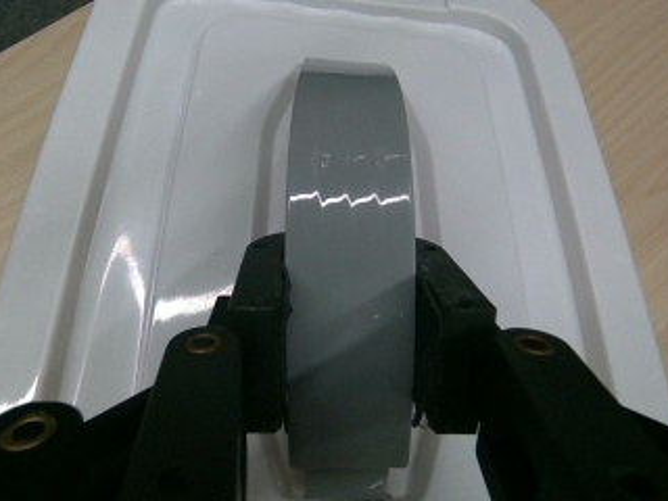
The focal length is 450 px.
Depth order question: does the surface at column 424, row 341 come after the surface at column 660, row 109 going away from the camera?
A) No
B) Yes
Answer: A
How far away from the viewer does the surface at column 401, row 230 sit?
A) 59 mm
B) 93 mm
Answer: B
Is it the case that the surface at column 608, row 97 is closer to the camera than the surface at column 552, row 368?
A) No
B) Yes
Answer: A
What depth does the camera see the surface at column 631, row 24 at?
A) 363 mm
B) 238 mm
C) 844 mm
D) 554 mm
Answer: A
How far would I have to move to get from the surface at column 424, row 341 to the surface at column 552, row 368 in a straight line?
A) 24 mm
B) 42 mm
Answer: A
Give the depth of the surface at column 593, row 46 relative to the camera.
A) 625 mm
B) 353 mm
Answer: B
